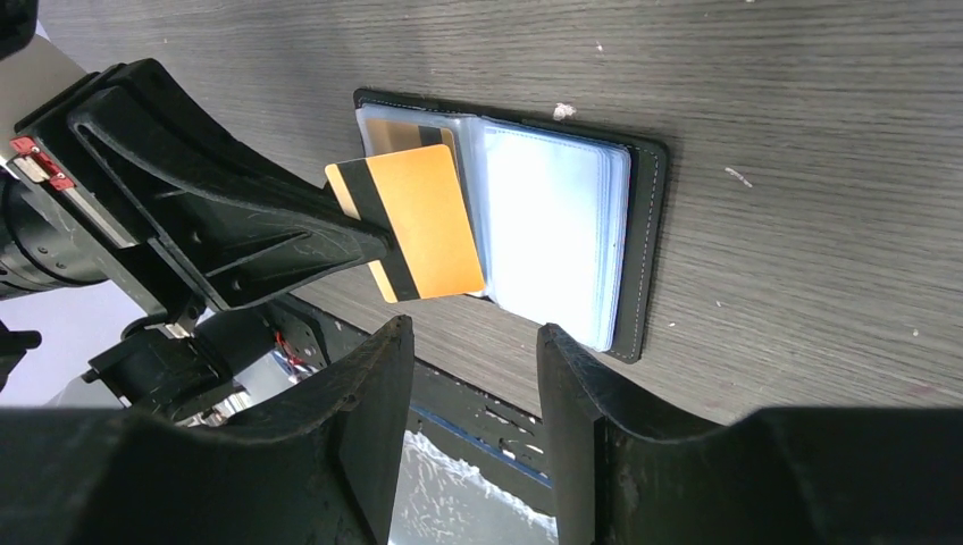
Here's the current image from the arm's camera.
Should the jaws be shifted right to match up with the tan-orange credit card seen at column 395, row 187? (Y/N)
N
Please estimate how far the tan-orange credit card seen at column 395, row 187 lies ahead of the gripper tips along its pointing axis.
Roughly 8.2 cm
